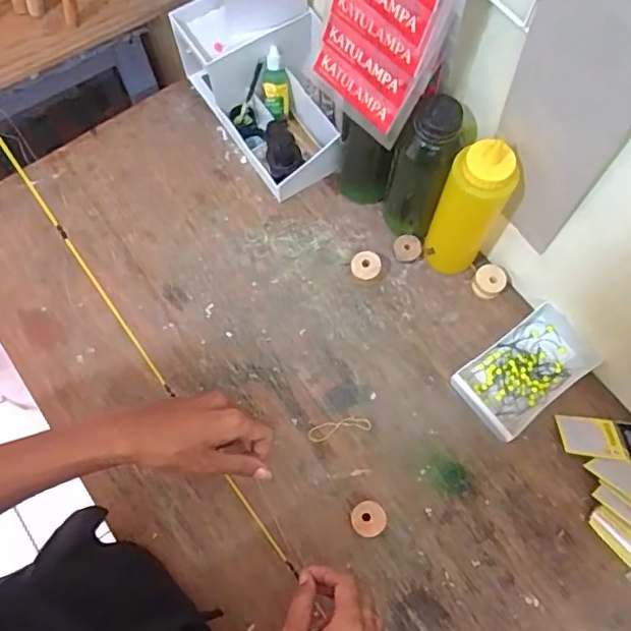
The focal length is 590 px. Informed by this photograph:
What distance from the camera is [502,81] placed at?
1.708ft

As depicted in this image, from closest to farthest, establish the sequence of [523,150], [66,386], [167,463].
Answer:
1. [167,463]
2. [523,150]
3. [66,386]

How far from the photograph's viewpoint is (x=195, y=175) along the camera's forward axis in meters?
0.71

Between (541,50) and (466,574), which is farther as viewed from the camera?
(466,574)

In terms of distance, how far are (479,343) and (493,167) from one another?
207 mm

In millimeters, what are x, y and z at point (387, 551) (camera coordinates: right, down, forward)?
(69, 227, 571)

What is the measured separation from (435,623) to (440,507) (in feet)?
0.34

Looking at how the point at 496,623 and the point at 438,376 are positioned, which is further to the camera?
the point at 438,376

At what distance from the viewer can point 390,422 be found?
0.62 meters

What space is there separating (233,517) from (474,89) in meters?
0.47

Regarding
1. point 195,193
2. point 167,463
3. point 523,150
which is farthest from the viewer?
point 195,193

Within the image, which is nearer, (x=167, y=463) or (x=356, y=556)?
(x=167, y=463)

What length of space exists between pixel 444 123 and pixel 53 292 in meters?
0.46

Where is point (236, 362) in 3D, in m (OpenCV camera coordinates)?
(-0.086, 0.051, 0.644)

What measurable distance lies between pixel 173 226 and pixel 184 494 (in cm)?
30.2

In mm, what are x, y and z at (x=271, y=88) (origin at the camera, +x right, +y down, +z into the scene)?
(-53, -271, 705)

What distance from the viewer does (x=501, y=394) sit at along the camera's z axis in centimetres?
62.6

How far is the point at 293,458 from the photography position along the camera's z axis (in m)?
0.61

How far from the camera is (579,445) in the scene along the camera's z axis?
58.6cm

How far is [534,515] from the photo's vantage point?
0.58 m

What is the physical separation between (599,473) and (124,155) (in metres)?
0.64

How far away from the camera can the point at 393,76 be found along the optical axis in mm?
509

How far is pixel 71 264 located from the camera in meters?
0.68
